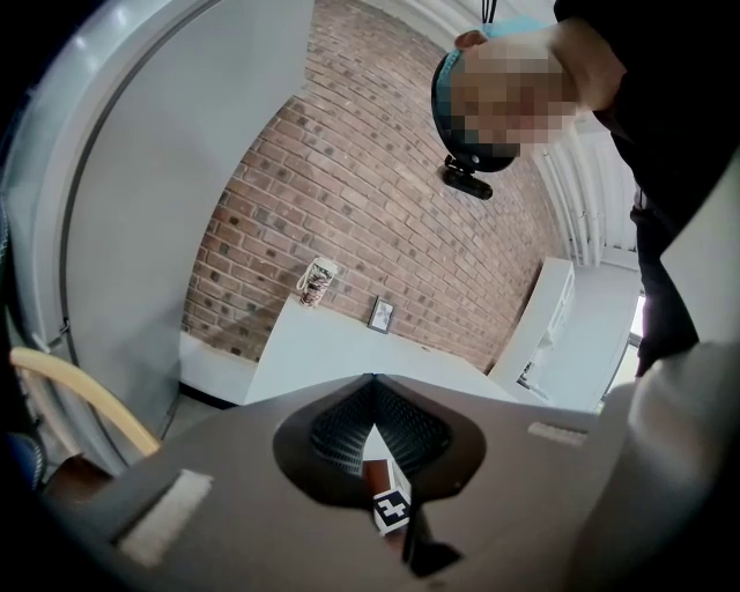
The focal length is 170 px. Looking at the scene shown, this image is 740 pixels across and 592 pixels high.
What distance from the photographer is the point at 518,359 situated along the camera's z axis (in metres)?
1.139

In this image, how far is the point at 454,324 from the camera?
40.16 inches

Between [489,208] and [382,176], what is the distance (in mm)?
703

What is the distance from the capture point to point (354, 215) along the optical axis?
0.657m

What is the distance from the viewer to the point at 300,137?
49.9cm

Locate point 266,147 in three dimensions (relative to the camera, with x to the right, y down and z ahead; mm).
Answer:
(-384, -531, 473)

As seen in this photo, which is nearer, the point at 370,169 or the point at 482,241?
the point at 370,169

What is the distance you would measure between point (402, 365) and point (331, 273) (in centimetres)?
39.4

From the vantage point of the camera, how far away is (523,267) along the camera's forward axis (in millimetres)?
1153

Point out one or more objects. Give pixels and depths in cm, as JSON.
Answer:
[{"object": "red brick wall", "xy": [346, 197], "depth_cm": 62.5}, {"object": "white ledge", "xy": [334, 348], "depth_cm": 44.2}]

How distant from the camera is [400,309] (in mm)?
850

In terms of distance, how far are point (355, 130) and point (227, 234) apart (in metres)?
0.639

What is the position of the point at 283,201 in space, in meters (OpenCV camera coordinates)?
(-0.319, -0.330, 0.558)

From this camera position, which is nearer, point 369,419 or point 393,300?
point 369,419

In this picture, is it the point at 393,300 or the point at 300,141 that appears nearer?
the point at 300,141

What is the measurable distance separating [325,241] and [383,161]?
0.413m

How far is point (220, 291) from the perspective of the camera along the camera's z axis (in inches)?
22.08

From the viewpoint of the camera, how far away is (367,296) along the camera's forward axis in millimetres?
773
